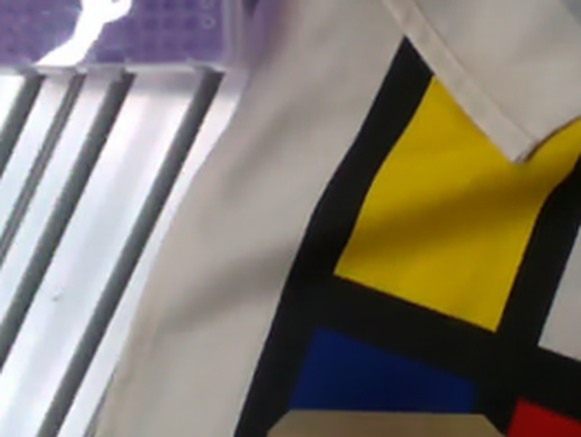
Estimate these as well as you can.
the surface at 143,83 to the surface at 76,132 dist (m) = 0.04
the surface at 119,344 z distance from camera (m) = 0.51
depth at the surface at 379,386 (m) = 0.48
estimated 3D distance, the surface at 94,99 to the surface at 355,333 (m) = 0.17
